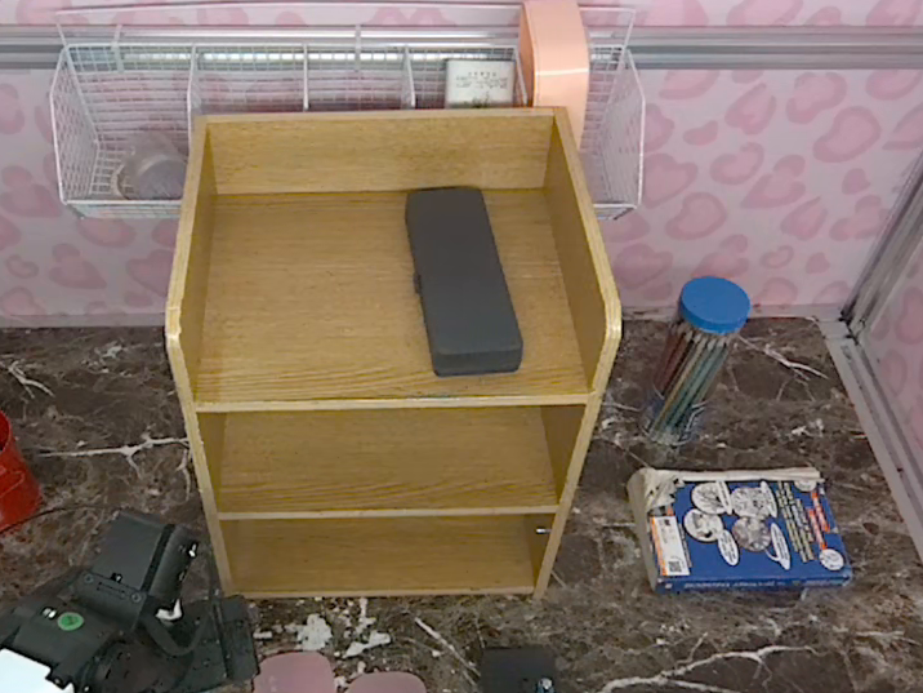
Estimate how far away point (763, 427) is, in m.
1.123
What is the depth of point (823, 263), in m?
1.218
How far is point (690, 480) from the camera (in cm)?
103.7
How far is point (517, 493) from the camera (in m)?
0.855
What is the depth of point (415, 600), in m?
0.985
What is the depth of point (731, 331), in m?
0.973
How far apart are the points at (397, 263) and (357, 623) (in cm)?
36.9
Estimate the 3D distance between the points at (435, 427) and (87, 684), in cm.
43.2
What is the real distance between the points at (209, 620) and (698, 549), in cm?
52.6
